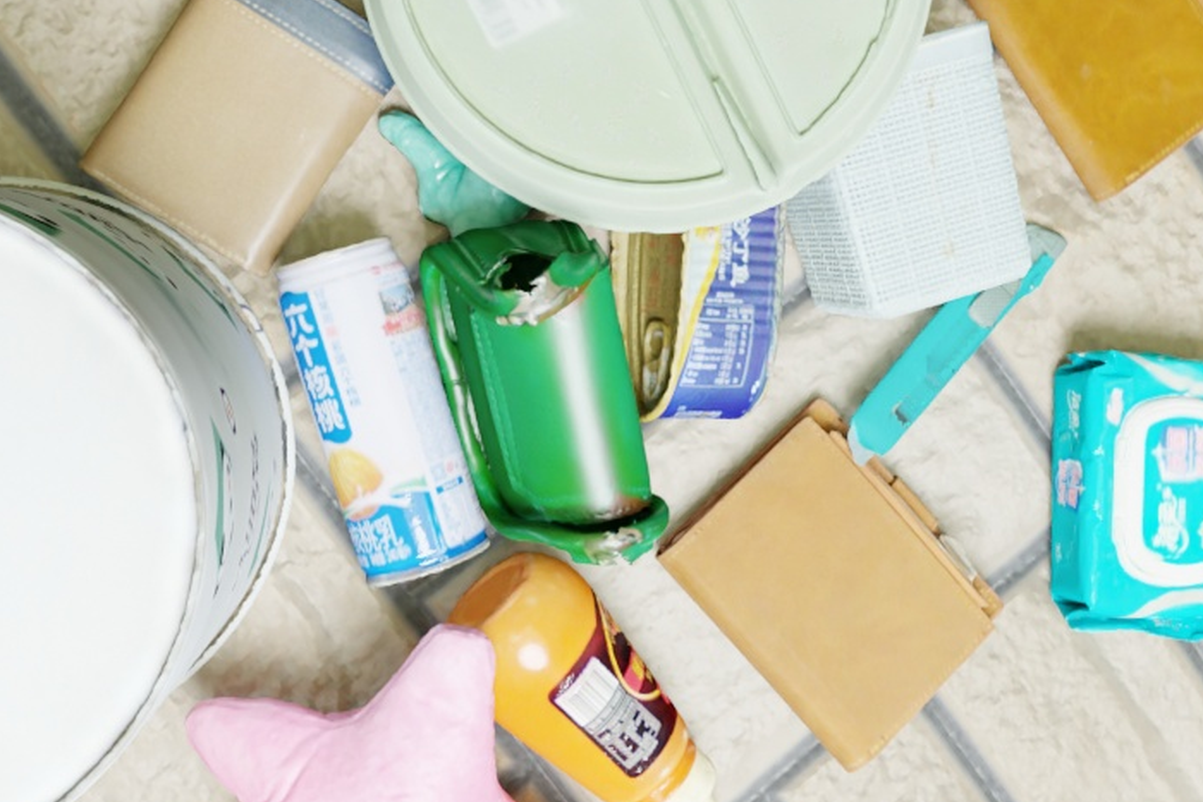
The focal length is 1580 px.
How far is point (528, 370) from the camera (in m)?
0.590
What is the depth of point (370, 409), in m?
0.616
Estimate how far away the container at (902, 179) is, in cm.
68.7
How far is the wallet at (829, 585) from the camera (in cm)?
70.0
